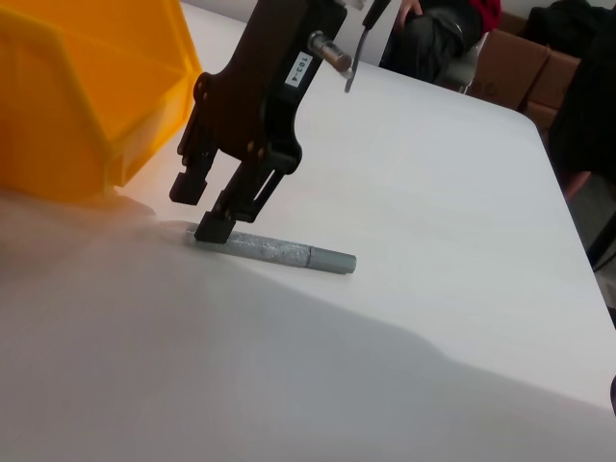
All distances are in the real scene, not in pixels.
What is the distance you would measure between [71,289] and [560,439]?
28.1cm

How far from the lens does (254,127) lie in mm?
296

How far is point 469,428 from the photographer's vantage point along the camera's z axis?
318 mm

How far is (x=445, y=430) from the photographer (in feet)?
1.025

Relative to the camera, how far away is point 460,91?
188.4 cm

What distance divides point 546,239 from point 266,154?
30.5 cm

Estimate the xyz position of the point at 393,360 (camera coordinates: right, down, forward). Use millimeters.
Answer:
(53, 74, 341)

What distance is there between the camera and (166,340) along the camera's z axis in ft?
1.013

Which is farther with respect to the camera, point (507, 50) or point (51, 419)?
point (507, 50)

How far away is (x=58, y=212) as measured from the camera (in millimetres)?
362

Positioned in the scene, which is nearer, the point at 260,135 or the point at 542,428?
the point at 260,135

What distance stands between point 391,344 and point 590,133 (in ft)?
3.716

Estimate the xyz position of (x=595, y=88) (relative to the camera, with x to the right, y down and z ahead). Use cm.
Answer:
(62.2, -30.9, 125.5)

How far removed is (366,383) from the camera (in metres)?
0.323

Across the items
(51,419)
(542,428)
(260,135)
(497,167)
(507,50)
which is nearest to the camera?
(51,419)

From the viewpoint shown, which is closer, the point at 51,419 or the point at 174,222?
the point at 51,419

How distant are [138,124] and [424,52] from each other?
58.05 inches

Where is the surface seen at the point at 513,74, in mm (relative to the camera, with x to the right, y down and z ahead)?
(837, -630, 2337)

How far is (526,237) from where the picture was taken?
1.602 feet

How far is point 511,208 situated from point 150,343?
350mm

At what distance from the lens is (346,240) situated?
1.375 feet

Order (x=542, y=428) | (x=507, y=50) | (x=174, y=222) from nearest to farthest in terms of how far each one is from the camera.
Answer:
1. (x=542, y=428)
2. (x=174, y=222)
3. (x=507, y=50)

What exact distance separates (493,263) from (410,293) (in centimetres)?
9.2
